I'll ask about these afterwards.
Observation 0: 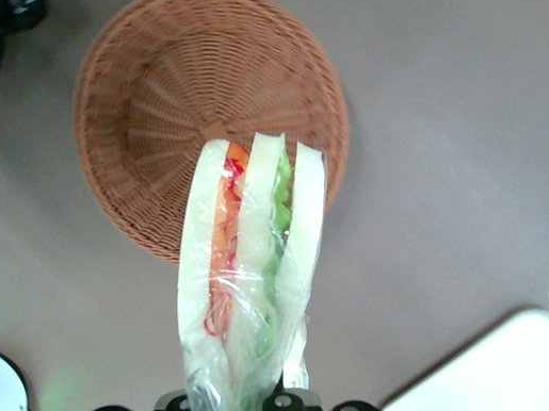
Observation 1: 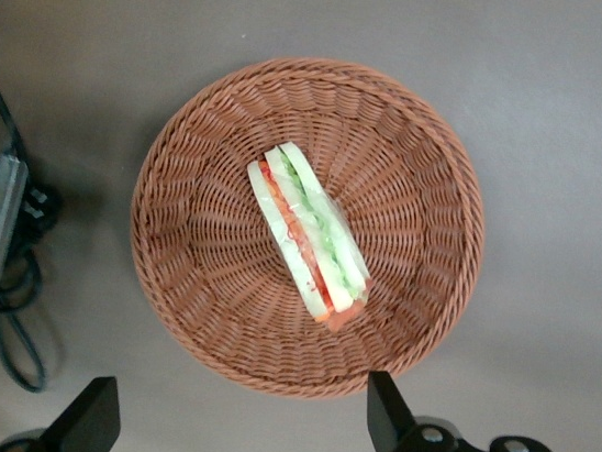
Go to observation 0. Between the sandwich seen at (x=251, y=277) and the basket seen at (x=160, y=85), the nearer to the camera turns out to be the sandwich.
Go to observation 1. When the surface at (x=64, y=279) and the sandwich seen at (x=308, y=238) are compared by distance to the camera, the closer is the sandwich seen at (x=308, y=238).
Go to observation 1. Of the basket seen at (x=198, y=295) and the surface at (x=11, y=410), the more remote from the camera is the surface at (x=11, y=410).
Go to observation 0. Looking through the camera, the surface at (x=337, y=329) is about 516 millimeters away.
